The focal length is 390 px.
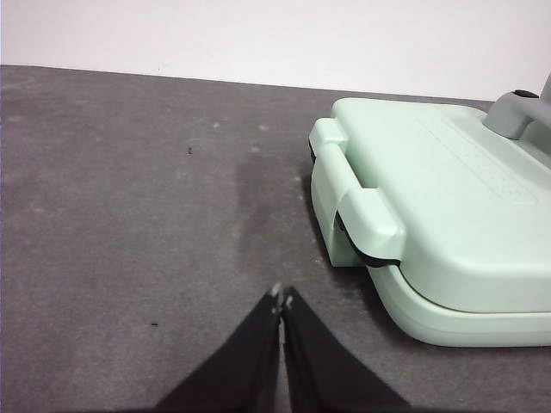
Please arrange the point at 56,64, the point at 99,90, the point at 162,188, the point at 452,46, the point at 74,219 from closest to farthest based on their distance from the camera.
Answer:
the point at 74,219 < the point at 162,188 < the point at 99,90 < the point at 56,64 < the point at 452,46

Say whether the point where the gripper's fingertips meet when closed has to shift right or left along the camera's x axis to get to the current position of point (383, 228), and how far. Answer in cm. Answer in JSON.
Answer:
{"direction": "right", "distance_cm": 5.7}

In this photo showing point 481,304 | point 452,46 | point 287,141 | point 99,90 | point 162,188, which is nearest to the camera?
point 481,304

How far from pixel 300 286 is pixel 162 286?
98 millimetres

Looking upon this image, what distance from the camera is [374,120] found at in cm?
34.4

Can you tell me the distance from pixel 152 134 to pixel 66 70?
11.45 inches

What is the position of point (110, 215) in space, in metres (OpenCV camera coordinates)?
(-0.146, 0.008, 0.335)

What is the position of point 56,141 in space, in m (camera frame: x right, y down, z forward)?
(-0.248, -0.072, 0.433)

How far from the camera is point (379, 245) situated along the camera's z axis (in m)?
0.225

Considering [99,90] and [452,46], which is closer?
[99,90]

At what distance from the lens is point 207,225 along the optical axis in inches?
13.27

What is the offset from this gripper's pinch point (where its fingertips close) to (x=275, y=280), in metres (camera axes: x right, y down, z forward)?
(-0.006, 0.026, 0.168)

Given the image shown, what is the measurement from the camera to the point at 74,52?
24.67 inches

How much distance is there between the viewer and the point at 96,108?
522 mm

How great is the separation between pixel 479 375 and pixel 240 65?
587 mm

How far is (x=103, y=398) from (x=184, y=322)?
0.061 m

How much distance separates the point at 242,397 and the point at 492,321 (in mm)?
194

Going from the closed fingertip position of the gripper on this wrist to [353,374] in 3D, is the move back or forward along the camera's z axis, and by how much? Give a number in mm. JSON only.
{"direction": "back", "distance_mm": 49}

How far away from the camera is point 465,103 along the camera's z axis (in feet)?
2.323

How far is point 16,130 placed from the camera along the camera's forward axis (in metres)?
0.447

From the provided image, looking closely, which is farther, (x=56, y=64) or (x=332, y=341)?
(x=56, y=64)

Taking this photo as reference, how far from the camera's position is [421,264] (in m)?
0.211

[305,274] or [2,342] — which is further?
[305,274]

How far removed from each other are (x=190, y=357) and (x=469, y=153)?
0.815 feet

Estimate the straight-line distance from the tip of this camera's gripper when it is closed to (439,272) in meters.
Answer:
0.114

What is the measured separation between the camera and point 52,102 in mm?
523

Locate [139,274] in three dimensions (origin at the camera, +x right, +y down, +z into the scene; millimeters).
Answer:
(-103, 49, 282)
